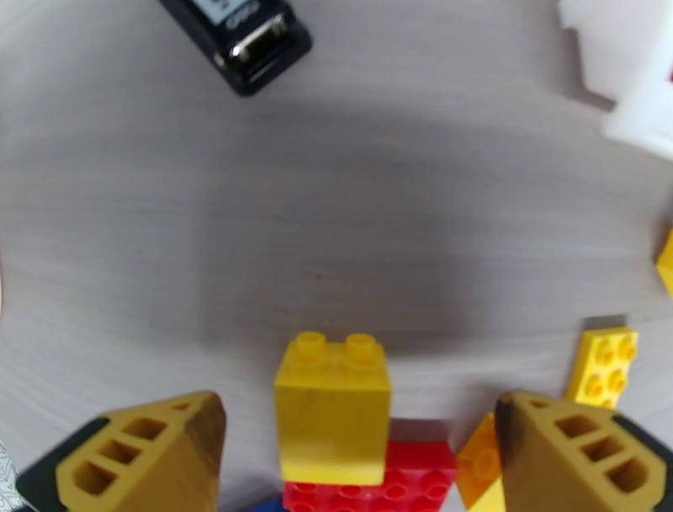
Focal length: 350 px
**If the photo were rotated 90 degrees clockwise, which would be further right: the red brick located at (395, 488) or the yellow brick located at (334, 409)?**
The yellow brick

**Suppose a haze effect is added that grows stronger toward the bottom of the picture; which of the yellow brick located at (334, 409) or the red brick located at (395, 488) looks hazier?**
The red brick

